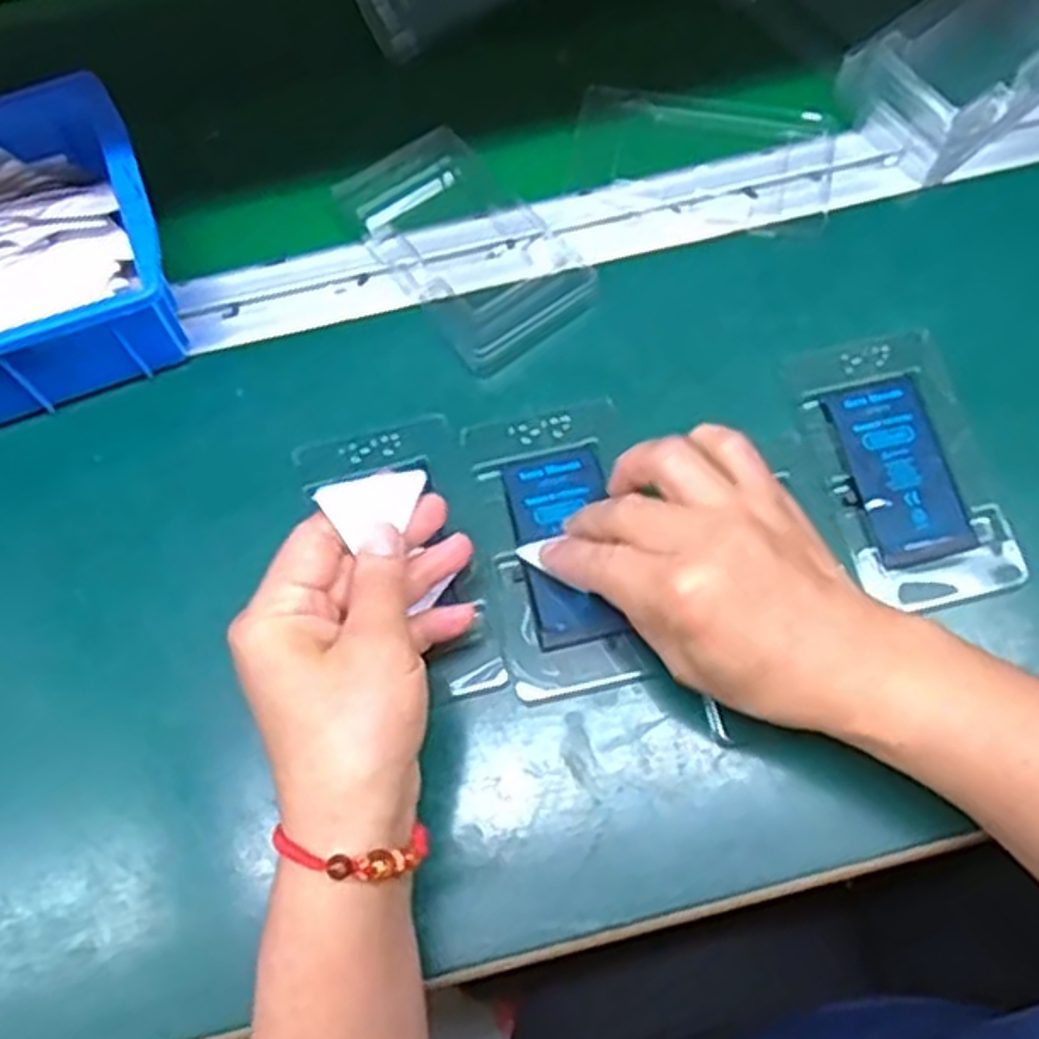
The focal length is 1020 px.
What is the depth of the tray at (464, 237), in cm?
50.8
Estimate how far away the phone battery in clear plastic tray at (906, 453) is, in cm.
46.2
